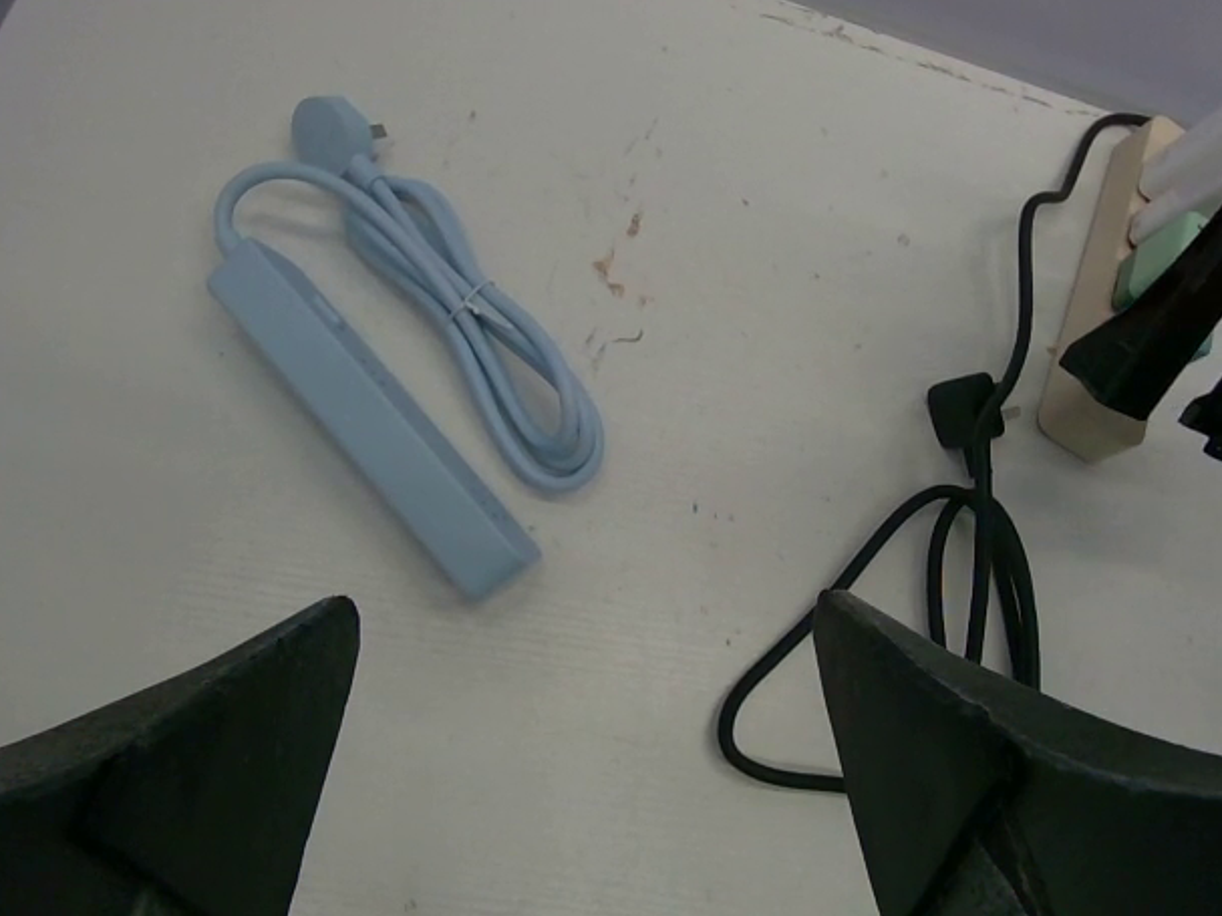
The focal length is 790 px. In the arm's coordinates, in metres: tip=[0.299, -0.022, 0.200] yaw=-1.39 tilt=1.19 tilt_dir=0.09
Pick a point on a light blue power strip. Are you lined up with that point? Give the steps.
Light blue power strip: pixel (367, 421)
Spot straight below the gripper: (503, 682)
Offset right in the picture ≈ -0.062 m
Offset up in the picture ≈ 0.099 m
Picture right, in the arm's axes = (cos(yaw), sin(yaw)) = (cos(-1.39), sin(-1.39)) = (0.180, -0.984)
Picture up, in the arm's axes = (-sin(yaw), cos(yaw)) = (0.984, 0.180)
Move = offset right × picture right + offset up × picture up = -0.062 × (0.180, -0.984) + 0.099 × (0.984, 0.180) = (0.086, 0.079) m
New position = tip + move = (0.299, -0.022) + (0.086, 0.079) = (0.385, 0.057) m
Length of the move = √(0.086² + 0.079²) = 0.117 m
Lined up (within 0.02 m)? 0.117 ≥ 0.02, so no
